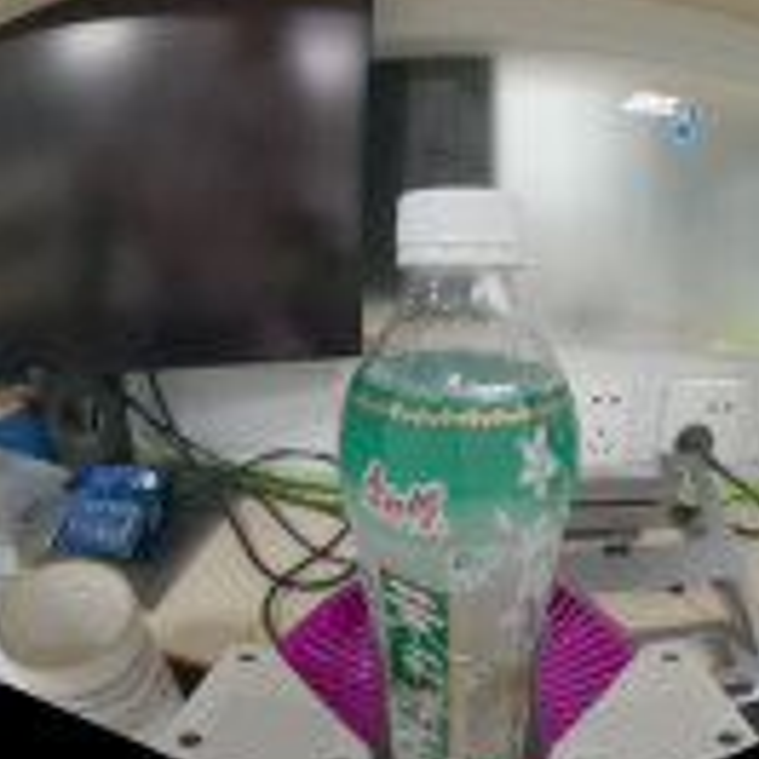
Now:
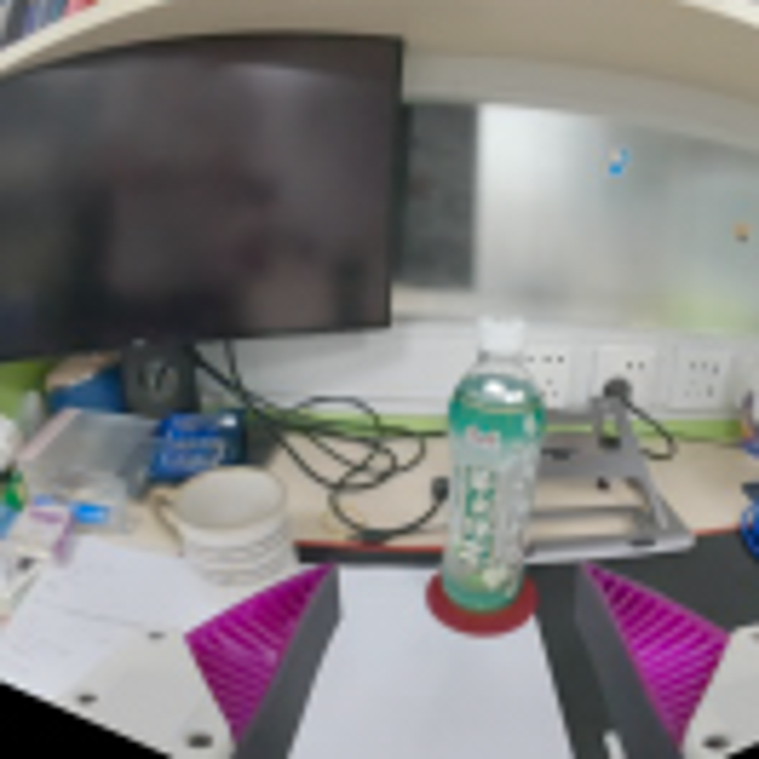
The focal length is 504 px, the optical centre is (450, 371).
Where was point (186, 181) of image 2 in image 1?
[93, 156]
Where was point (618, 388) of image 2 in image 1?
[696, 439]
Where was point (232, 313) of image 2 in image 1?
[145, 332]
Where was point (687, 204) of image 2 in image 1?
out of view
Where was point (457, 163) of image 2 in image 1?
[463, 130]
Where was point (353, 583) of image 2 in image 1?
hidden
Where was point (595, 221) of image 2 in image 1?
[657, 206]
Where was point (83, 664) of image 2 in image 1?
out of view
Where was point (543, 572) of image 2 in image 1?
hidden
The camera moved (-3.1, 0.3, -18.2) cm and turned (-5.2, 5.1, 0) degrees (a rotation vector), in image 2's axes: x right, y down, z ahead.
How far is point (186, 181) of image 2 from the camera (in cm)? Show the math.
Match in image 1: (93, 156)
Lens distortion: too large to triangulate
Depth ≈ 41.7 cm
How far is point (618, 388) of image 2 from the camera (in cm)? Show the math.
Match in image 1: (696, 439)
Lens distortion: too large to triangulate
Depth ≈ 59.3 cm
